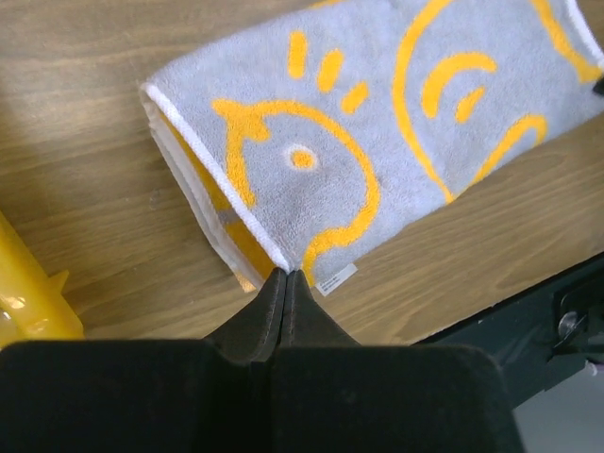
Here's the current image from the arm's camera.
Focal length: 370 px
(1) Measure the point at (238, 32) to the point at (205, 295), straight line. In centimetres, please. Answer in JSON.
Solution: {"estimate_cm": 15}
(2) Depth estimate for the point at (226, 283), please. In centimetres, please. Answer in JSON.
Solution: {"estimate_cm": 22}
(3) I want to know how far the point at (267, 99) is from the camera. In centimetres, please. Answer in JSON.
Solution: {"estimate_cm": 17}
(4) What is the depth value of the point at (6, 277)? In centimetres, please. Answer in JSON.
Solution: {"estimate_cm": 13}
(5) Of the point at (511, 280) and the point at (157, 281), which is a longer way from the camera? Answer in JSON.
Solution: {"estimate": "point at (511, 280)"}
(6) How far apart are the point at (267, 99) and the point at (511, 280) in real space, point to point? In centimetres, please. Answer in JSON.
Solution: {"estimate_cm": 28}
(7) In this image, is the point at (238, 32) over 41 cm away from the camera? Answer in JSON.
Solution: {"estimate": false}
